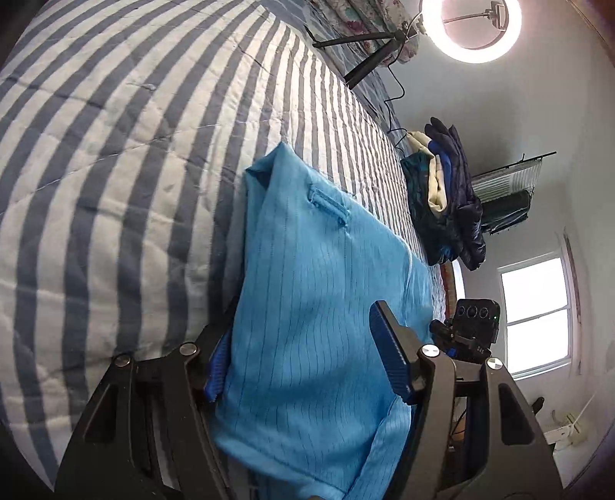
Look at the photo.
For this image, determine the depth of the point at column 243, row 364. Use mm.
84
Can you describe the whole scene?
A light blue piece of fabric lies on a striped, quilted cover, with black gripper parts reaching in from the bottom of the view. In the background there are dark and cream clothes piled up or hanging, a lit lamp on a stand, and a bright window in a pale wall.
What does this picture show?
It shows a robot-style gripper view of a light blue cloth on a striped bed cover in a room with a window and a lit lamp.
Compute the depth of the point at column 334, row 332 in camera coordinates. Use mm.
122
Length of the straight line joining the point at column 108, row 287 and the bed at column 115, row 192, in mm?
37
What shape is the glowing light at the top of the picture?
A round ring
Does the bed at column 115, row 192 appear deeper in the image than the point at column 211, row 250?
no
